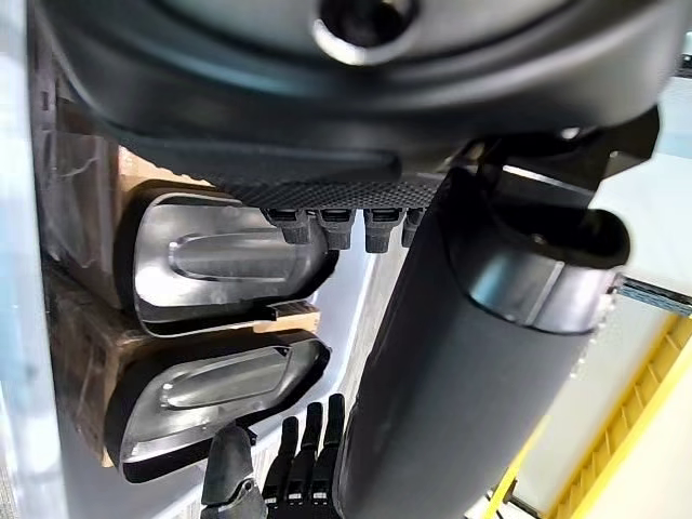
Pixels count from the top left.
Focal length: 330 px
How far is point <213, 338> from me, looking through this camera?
354 mm
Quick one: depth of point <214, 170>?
64 mm
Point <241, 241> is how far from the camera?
382 mm
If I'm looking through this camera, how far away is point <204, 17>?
41 mm
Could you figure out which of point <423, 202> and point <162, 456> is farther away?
point <162, 456>
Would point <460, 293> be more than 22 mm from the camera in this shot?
yep
